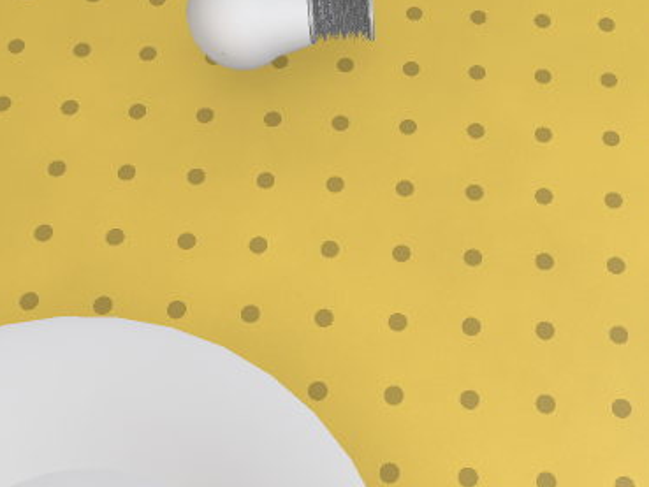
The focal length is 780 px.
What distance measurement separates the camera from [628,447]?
17.9 centimetres

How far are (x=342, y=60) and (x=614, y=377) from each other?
11.4 cm

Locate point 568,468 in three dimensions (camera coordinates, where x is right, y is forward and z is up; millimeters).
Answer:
(58, 178, -54)

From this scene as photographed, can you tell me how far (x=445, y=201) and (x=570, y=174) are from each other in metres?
0.035

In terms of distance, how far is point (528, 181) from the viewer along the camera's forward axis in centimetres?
20.6

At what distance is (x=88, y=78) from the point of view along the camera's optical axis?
0.740ft

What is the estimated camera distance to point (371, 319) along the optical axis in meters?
0.195

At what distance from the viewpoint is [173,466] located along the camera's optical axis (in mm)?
178

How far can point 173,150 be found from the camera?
21.6cm

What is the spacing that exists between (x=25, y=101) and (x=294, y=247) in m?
0.087

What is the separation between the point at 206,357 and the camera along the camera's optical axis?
175 mm

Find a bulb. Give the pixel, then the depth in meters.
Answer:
(269, 13), 0.202 meters

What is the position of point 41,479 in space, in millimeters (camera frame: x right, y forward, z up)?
(-65, 181, -54)

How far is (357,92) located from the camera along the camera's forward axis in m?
0.219

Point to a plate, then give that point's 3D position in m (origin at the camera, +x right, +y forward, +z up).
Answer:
(65, 484), at (-0.059, 0.181, -0.055)
